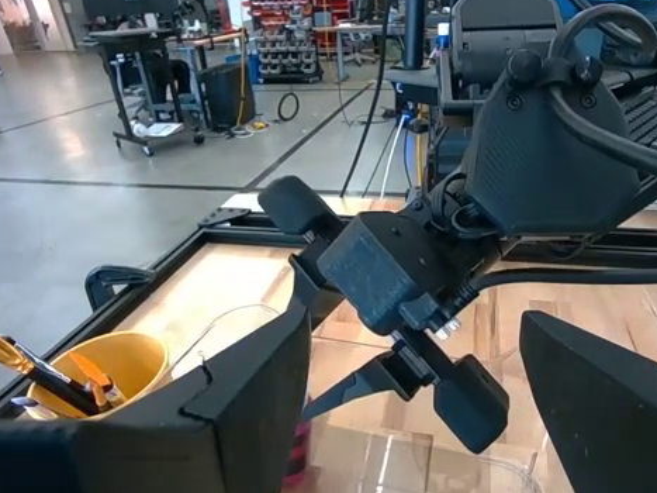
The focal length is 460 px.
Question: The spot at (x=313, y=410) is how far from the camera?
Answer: Close to 26.7 centimetres.

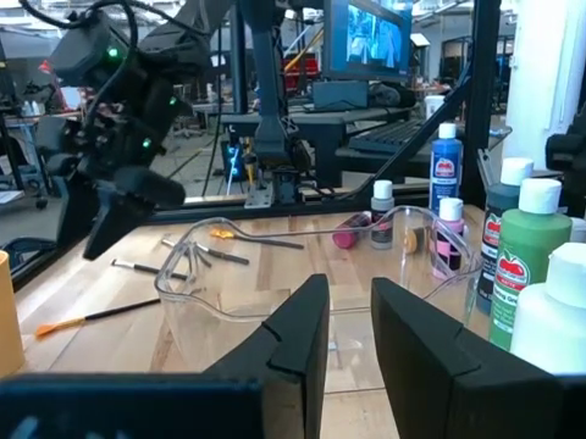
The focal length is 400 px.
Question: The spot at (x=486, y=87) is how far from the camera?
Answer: Close to 66.4 centimetres.

